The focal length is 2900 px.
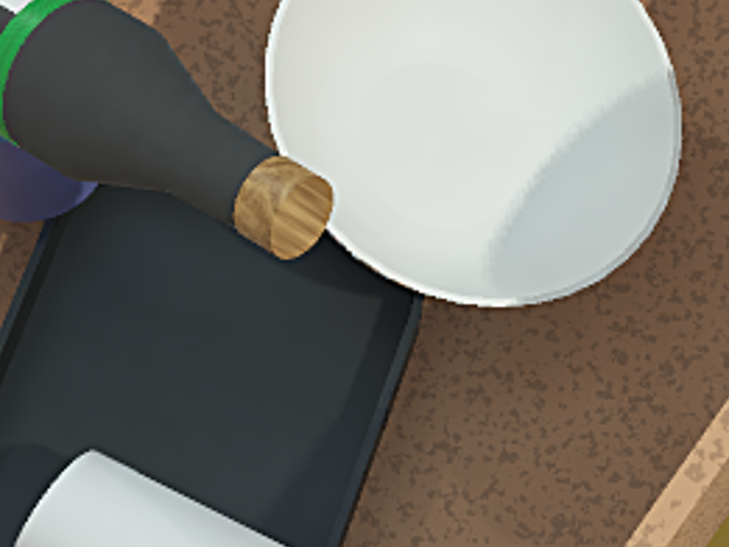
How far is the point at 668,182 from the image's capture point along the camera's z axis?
114.4 centimetres

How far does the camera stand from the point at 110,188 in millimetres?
1188

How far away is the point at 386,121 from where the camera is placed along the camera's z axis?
117.3cm

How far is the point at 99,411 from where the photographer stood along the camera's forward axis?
1.151 m

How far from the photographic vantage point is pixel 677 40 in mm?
1224
